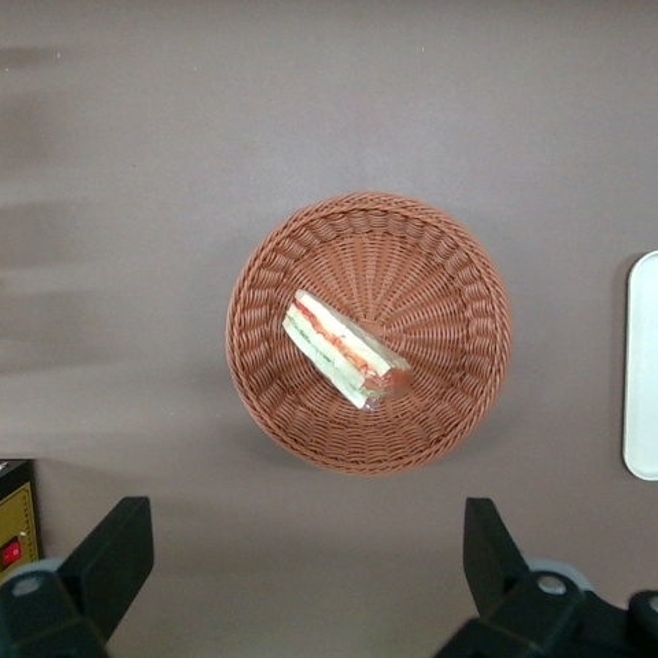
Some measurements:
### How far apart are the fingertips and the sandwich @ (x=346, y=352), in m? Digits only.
0.340

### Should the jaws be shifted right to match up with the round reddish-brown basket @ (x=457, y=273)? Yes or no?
yes

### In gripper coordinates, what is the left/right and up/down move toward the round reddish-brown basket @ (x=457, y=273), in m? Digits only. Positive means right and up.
[0.127, 0.051]

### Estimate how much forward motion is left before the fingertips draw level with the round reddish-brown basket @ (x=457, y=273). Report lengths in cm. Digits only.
41.8

